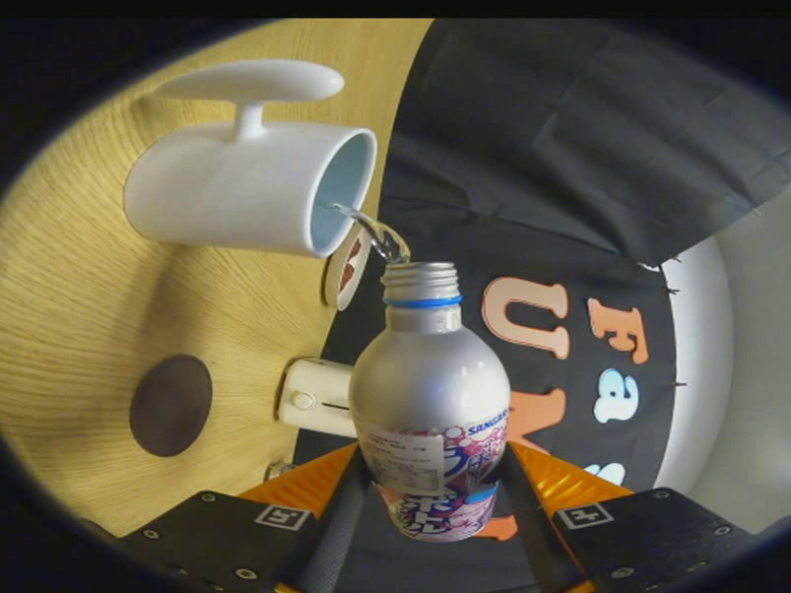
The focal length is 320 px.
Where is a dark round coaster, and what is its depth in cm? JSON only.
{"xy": [169, 407], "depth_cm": 15.6}
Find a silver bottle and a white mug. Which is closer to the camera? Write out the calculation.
Silver bottle: pixel (428, 390), depth ≈ 10.0 cm
White mug: pixel (235, 185), depth ≈ 7.5 cm
Comparison: 7.5 < 10.0
Closer to the camera: white mug
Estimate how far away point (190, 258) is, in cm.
14.7
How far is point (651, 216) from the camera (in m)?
0.821
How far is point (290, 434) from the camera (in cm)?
59.2
